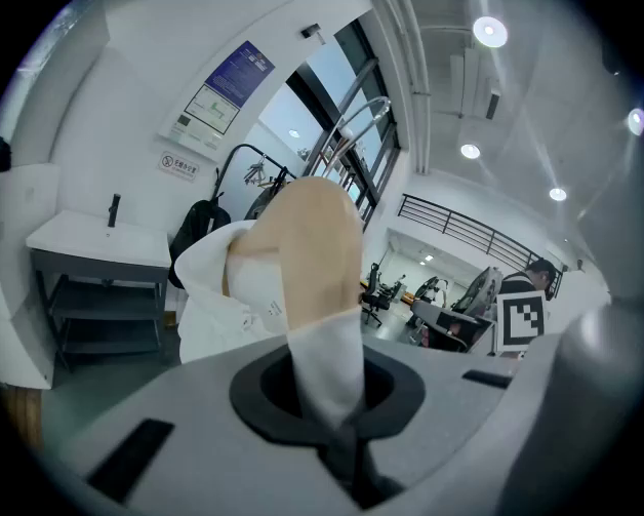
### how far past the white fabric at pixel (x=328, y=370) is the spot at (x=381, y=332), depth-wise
3.05 m.

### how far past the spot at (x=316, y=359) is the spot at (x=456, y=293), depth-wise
4.28 m.

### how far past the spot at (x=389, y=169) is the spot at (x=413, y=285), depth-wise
1.31 m.

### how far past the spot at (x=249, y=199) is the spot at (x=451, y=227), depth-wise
2.60 m.

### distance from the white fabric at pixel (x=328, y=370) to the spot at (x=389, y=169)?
4.92 m.

